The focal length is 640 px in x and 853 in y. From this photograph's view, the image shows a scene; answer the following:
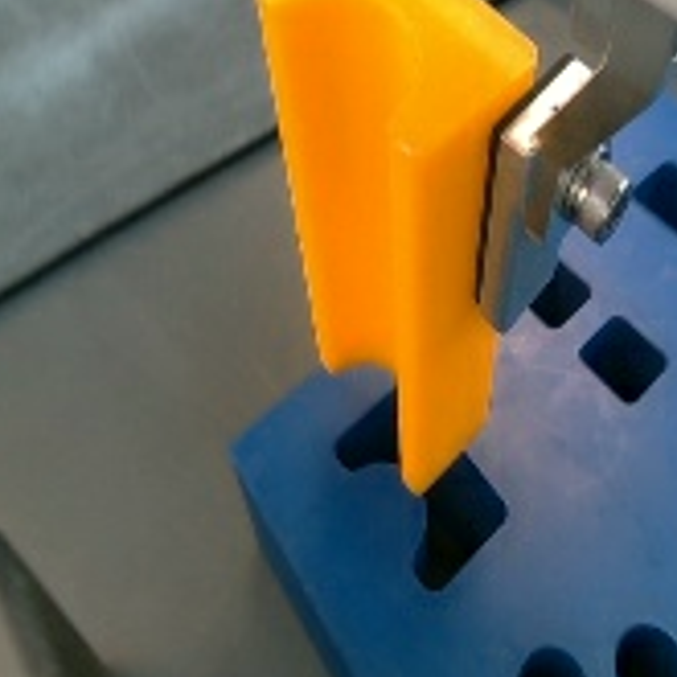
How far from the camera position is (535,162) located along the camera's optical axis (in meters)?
0.105

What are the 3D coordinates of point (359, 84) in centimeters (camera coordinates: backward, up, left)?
(-13.2, 4.0, -0.4)

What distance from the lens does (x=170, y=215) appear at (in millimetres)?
352

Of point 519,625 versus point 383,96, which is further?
point 519,625

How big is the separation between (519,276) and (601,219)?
0.021m

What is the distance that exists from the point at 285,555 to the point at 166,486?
9.1cm

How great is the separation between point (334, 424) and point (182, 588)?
8.1cm

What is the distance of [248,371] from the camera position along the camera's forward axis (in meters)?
0.291

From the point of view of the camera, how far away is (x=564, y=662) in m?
0.168

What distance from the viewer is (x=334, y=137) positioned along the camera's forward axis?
0.142 m

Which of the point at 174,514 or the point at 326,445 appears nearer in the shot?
the point at 326,445

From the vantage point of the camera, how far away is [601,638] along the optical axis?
16.6cm

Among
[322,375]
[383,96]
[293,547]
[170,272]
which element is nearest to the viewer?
[383,96]

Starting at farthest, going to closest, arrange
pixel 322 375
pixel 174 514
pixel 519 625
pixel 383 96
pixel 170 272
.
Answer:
1. pixel 170 272
2. pixel 174 514
3. pixel 322 375
4. pixel 519 625
5. pixel 383 96

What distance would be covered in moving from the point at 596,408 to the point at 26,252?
0.908 ft

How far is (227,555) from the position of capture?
0.813ft

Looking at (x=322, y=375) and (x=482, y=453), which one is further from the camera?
(x=322, y=375)

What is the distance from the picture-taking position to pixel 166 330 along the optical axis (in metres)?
0.310

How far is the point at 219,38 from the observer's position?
36.4cm

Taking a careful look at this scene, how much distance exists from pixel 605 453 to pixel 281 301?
0.166m

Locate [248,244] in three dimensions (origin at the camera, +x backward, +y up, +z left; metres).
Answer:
(-0.334, 0.037, 0.046)

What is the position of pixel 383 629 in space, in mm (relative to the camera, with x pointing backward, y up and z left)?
(-176, -60, -13)

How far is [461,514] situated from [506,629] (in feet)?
0.165
